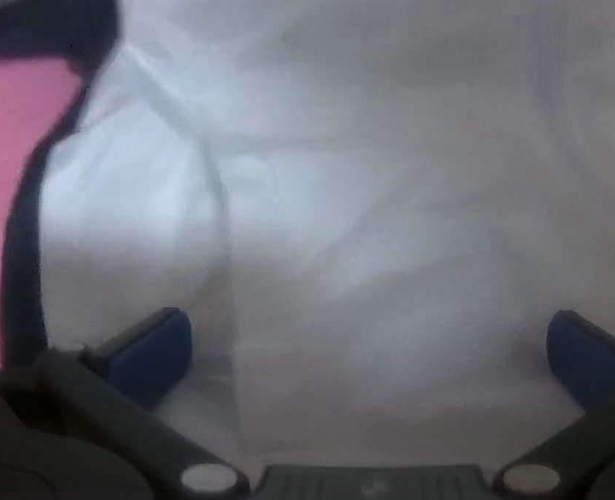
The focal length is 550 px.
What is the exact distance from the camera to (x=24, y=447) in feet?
0.216

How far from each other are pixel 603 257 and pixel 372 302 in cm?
7.7

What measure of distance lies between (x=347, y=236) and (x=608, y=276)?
0.084m

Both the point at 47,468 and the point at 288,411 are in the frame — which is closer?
the point at 47,468

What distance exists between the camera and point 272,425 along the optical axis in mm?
131

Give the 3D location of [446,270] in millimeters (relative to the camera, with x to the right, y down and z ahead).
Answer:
(41, 7, 160)

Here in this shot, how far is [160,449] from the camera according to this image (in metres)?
0.071

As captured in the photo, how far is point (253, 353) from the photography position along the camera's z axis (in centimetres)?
14.6

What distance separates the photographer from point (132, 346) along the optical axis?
11.3cm

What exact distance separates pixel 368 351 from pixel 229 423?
41mm

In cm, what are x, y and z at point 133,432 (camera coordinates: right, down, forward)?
(-2.6, 2.7, 7.5)

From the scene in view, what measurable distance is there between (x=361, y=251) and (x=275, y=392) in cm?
5.3

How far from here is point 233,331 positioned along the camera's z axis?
15.0 cm

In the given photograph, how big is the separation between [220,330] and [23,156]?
16.1 cm

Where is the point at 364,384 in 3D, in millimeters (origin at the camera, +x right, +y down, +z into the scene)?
(14, 35, 139)

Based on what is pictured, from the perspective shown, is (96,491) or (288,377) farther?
(288,377)

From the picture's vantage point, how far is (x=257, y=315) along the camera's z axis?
154mm

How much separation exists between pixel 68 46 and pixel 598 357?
1.150ft

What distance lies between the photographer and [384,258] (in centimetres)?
16.5

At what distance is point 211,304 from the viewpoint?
15.6 cm
